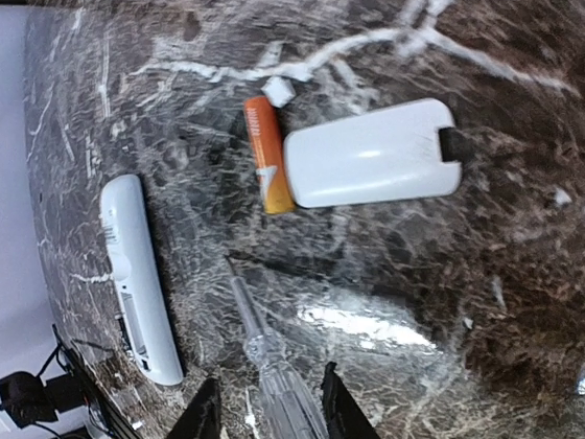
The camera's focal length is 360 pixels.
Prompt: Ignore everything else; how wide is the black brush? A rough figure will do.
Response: The camera can't see the black brush from here.

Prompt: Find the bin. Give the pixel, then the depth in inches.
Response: I'd need a view that shows the bin, and this one doesn't.

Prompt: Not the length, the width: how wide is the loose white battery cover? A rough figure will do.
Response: Approx. 1 inch

